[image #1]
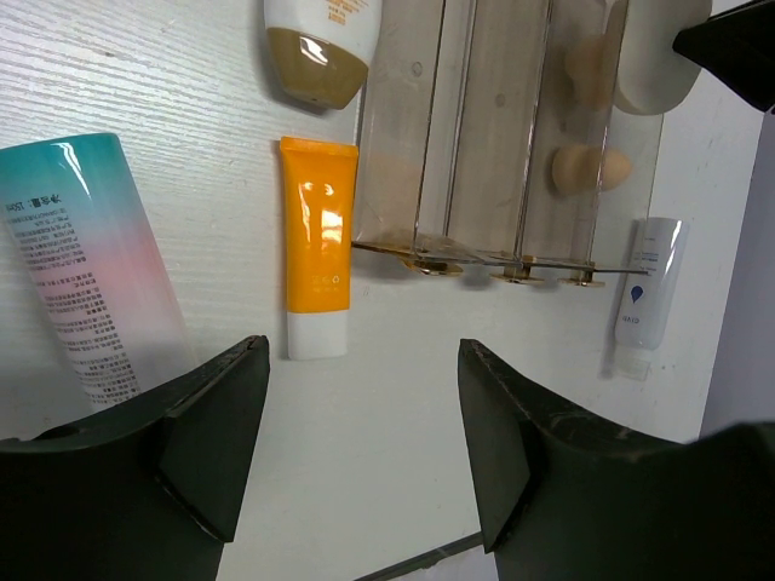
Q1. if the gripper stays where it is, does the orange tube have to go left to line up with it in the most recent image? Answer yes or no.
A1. No.

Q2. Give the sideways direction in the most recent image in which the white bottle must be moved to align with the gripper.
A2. left

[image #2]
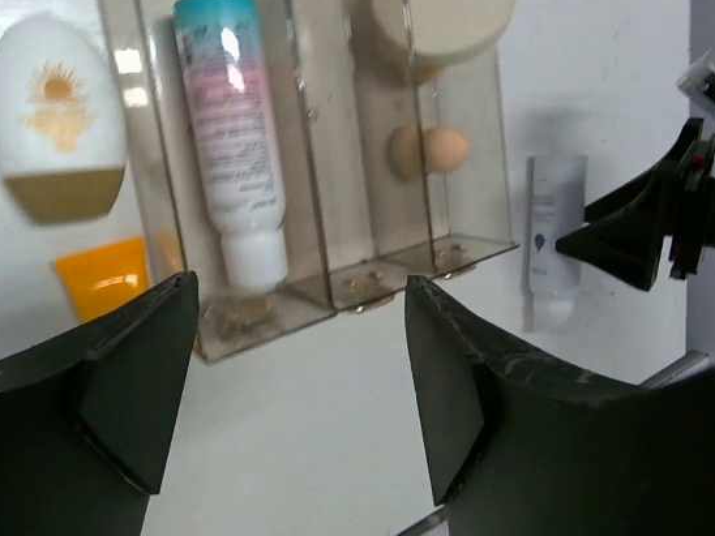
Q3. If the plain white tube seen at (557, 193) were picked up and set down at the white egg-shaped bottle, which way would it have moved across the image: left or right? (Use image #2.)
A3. left

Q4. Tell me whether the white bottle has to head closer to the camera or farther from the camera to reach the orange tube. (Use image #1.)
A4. closer

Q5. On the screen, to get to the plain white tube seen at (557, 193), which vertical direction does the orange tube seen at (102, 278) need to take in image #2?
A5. up

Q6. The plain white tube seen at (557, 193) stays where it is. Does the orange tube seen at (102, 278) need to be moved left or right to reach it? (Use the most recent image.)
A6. right

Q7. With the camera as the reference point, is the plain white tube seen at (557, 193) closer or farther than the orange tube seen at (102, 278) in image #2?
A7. farther

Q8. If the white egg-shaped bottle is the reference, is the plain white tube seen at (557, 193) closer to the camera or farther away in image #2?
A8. farther

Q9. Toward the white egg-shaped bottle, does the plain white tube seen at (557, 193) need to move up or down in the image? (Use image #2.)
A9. up

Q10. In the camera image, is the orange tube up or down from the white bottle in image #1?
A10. up

